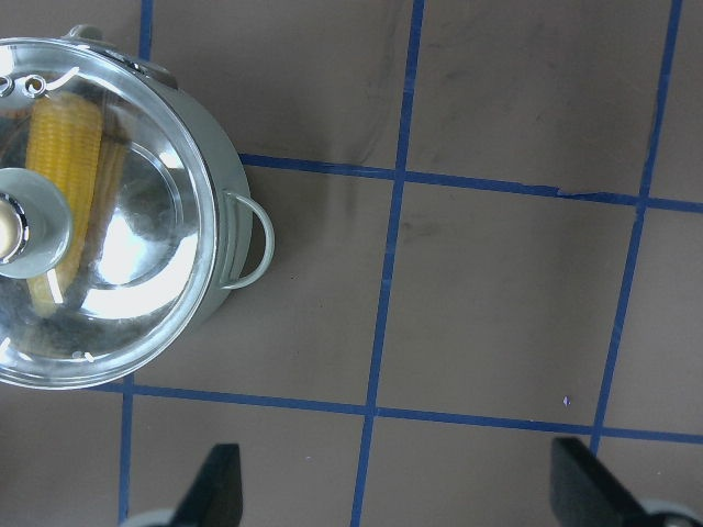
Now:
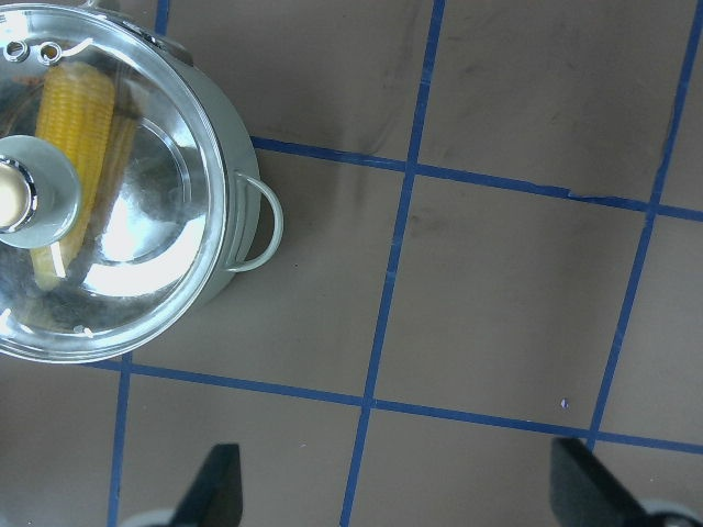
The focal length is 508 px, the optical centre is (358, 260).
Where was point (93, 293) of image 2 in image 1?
[91, 317]
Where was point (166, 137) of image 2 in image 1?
[155, 160]
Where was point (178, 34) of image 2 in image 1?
[162, 58]
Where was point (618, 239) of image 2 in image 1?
[610, 235]
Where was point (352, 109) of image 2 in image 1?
[337, 121]
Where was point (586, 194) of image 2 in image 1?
[574, 192]
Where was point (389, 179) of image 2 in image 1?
[379, 188]
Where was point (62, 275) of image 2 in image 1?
[59, 301]
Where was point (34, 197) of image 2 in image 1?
[25, 227]
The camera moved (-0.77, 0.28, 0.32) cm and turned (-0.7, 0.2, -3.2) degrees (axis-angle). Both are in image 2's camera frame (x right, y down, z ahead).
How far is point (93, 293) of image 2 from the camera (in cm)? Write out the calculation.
Same point in image 1: (91, 317)
Lens distortion: small
Corrected for the turn = (91, 317) rotated by (0.7, -0.2, 3.2) degrees = (86, 296)
Shift in x = 86 - 93 = -7 px, too small to triangulate
Depth by eye ≈ 38.1 cm
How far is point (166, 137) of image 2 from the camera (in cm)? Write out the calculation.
Same point in image 1: (155, 160)
Lens distortion: small
Corrected for the turn = (155, 160) rotated by (0.7, -0.2, 3.2) degrees = (159, 142)
Shift in x = 159 - 166 = -7 px, too small to triangulate
Depth by eye ≈ 38.3 cm
